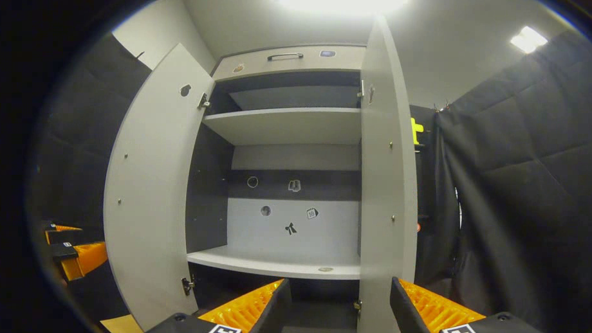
Query: Need to know how much deeper the point at (x=459, y=78) is than the point at (x=268, y=141).
a: 778 millimetres b: 325 millimetres c: 210 millimetres d: 503 millimetres
Result: b
Query: Give me the depth of the point at (x=474, y=207).
a: 336 millimetres b: 714 millimetres
Result: b
Query: Find the depth of the point at (x=197, y=240).
a: 552 millimetres b: 197 millimetres c: 330 millimetres
Result: a
Query: Length of the straight line joining the point at (x=459, y=78) and the point at (x=274, y=200)?
a: 2786 millimetres b: 4589 millimetres c: 1692 millimetres
Result: c
